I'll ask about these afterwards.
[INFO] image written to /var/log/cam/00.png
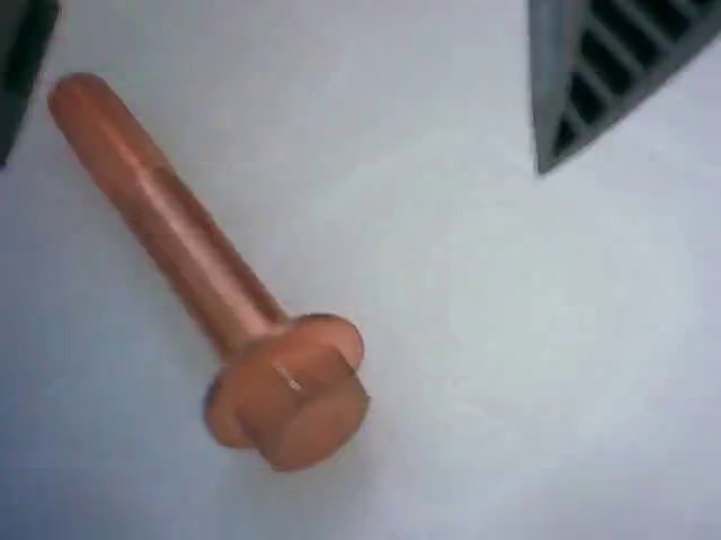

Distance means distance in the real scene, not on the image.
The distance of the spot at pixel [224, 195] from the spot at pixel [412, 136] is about 2.5 inches.
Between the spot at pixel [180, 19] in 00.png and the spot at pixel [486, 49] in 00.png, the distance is 3.5 inches.
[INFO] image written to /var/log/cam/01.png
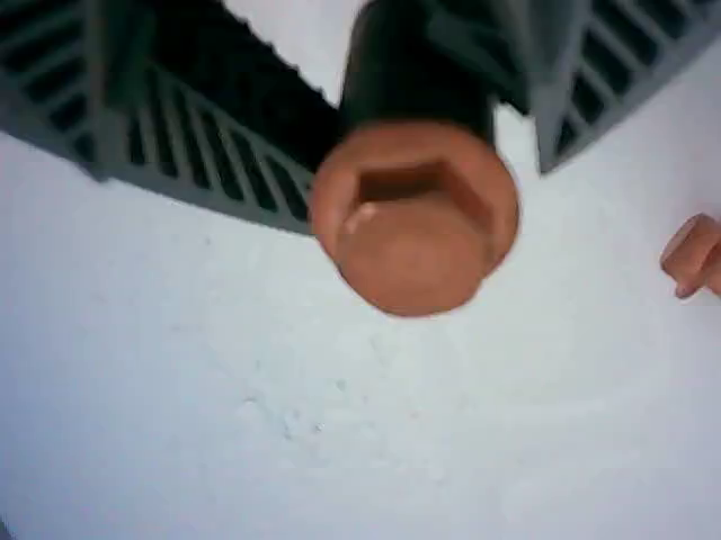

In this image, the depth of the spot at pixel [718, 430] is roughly 10.0 inches.
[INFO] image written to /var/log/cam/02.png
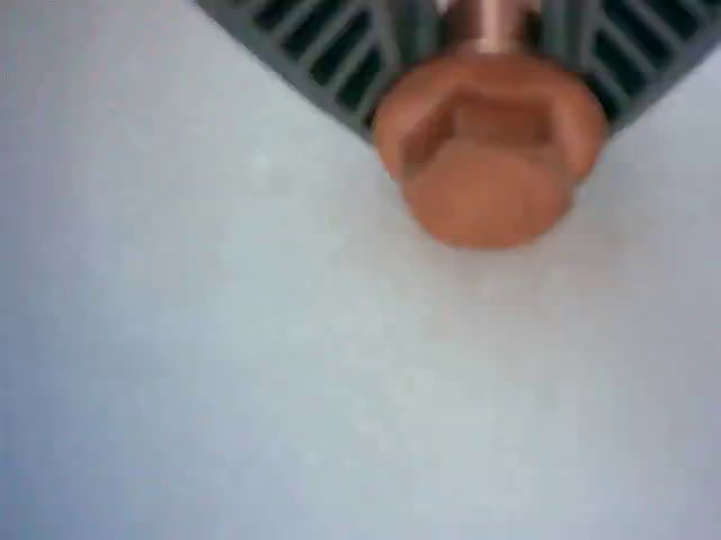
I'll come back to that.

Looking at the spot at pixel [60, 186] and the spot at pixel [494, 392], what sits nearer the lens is the spot at pixel [60, 186].
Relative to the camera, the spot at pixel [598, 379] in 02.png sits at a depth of 6.1 inches.
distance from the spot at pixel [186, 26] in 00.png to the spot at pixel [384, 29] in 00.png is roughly 2.3 inches
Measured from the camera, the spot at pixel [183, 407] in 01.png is 9.2 inches away.
